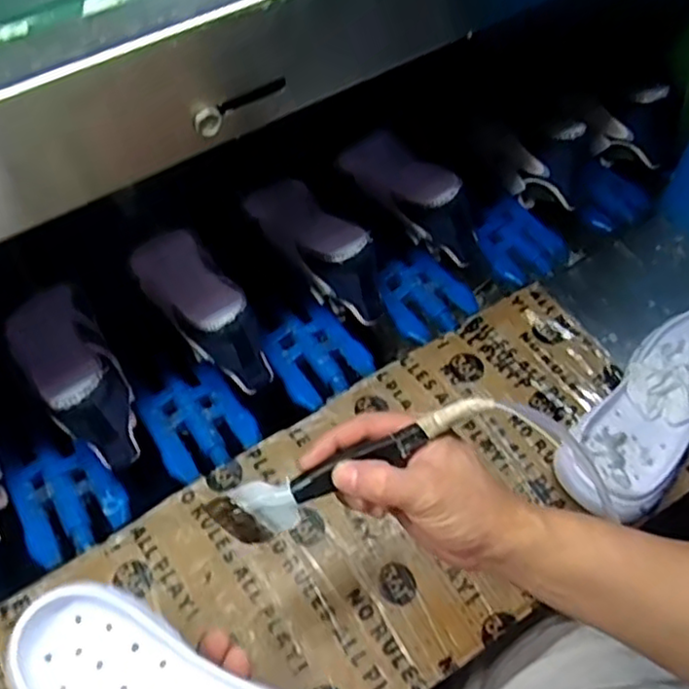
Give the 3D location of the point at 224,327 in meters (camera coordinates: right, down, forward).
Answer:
(-0.110, -0.016, 0.620)

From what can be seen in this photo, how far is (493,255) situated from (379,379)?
0.241 metres

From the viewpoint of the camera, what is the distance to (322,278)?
2.304 feet

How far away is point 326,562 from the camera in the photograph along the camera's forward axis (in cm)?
56.0

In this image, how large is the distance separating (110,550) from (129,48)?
1.348 feet

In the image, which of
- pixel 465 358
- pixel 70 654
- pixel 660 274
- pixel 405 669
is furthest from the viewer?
pixel 660 274

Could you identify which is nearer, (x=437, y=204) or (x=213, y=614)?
(x=213, y=614)

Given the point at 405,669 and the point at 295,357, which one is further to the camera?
the point at 295,357

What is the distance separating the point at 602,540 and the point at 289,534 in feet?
0.887

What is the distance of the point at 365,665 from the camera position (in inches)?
20.58

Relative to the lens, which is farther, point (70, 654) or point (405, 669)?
point (405, 669)

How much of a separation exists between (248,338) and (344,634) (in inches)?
10.60

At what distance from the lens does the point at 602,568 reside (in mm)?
389

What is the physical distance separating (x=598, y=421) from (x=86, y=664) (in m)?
0.448

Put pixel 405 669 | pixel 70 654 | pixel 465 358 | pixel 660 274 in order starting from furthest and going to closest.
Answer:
1. pixel 660 274
2. pixel 465 358
3. pixel 405 669
4. pixel 70 654

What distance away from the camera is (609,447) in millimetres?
592

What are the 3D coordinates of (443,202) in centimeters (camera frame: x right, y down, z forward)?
(10.3, -14.8, 70.5)

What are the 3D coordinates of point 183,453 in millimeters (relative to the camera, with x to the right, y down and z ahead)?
(-158, 107, 663)

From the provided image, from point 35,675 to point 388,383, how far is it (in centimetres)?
37.8

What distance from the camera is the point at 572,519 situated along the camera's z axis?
401 mm

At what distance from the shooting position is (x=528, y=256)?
79.4cm

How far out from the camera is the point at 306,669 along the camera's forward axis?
0.523 metres

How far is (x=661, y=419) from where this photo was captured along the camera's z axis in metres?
0.609
